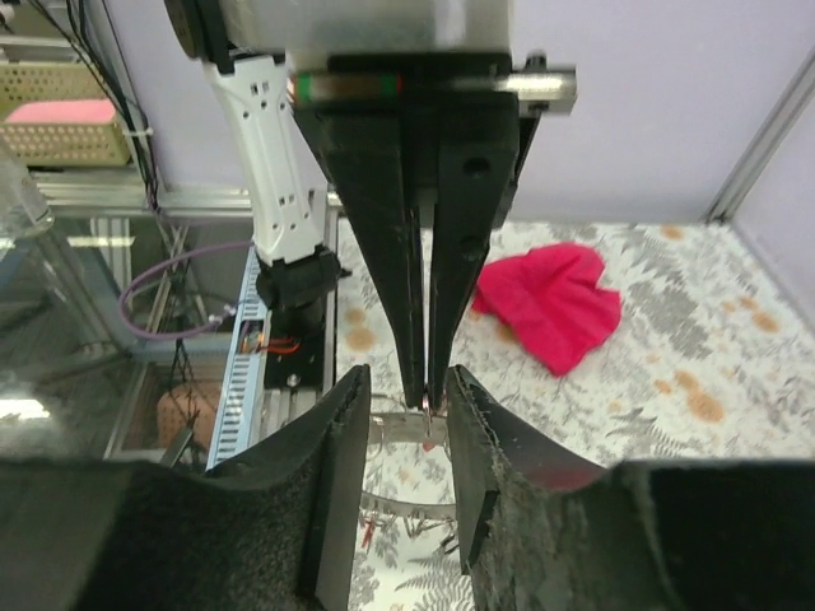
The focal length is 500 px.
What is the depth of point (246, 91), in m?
0.41
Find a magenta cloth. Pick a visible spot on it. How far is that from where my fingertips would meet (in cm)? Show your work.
Where the fingertips would meet: pixel (409, 373), depth ≈ 14.9 cm
Magenta cloth: pixel (544, 293), depth ≈ 68.1 cm
Ahead = object depth - fingertip depth = 68.1 - 14.9 = 53.2 cm
Right of the fingertips ≈ 18.1 cm
Down from the fingertips ≈ -4.3 cm
Total distance = √(ahead² + right² + down²) = √(53.2² + 18.1² + (-4.3)²) = 56.4 cm
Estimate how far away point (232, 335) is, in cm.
64.2
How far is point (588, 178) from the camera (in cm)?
88.2
